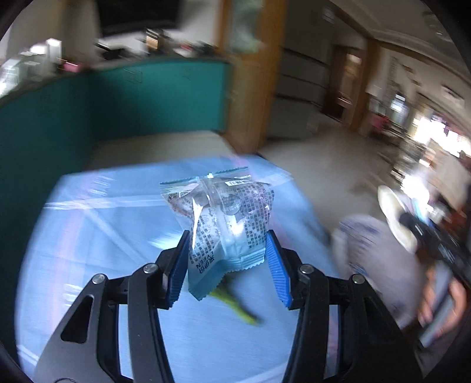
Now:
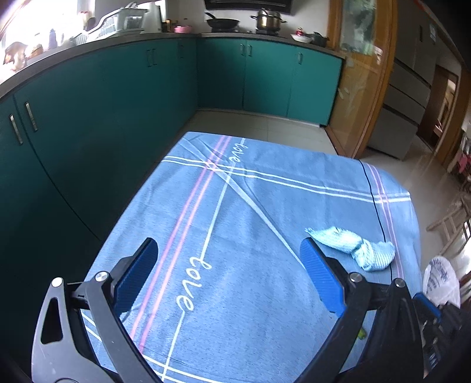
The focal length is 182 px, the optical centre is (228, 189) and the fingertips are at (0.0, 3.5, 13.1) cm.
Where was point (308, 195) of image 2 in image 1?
[162, 209]
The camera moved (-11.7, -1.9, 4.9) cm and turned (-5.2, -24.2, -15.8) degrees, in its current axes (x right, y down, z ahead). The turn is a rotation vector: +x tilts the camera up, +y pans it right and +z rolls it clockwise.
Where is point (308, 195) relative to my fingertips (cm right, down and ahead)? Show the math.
In image 1: (162, 209)
Lens distortion: too large to triangulate
Estimated depth ≈ 28.1 cm
Right of the camera ≈ 13.4 cm
Down from the camera ≈ 1.0 cm
Offset = (right, down, depth) − fingertips = (13.4, 1.0, 28.1) − (0.0, 3.5, 13.1) = (13.4, -2.5, 15.0) cm
Between the fingers? no
